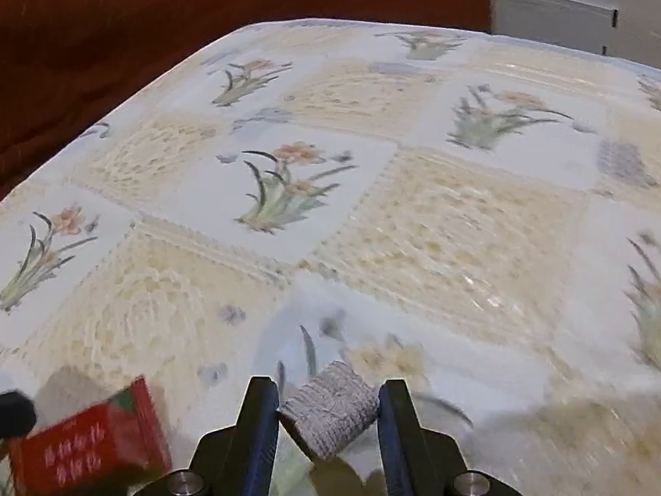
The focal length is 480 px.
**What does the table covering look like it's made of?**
It looks like a shiny plastic or vinyl tablecloth.

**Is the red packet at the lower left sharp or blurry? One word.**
Blurry

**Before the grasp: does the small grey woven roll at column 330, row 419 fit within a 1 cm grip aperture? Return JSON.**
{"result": false}

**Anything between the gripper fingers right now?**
Yes, a small light grey roll with a woven-looking texture.

